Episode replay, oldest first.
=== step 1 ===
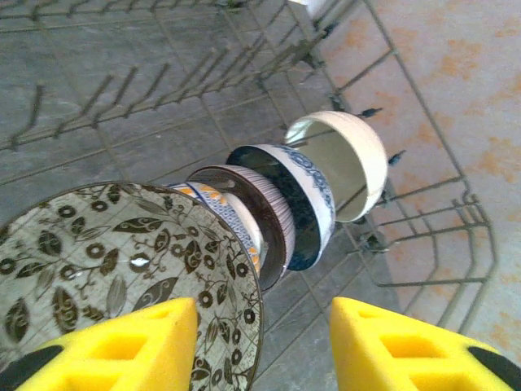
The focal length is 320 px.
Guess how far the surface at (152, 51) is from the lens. 360 millimeters.
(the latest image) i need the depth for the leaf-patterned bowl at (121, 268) 167 millimeters.
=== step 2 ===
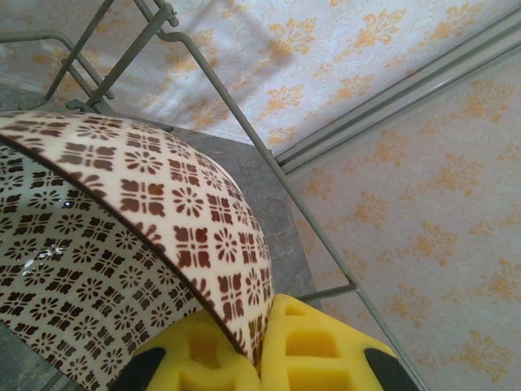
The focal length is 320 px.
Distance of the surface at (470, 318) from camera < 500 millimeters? Yes.
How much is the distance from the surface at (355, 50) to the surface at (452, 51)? 140 millimeters.
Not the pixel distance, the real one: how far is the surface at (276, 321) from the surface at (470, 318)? 423 millimeters.
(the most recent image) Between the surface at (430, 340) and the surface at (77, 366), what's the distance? 434 millimeters.
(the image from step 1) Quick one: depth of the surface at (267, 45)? 465 millimeters.
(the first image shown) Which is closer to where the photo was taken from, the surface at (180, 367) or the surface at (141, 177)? The surface at (180, 367).
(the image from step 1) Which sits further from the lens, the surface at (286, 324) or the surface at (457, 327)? The surface at (457, 327).
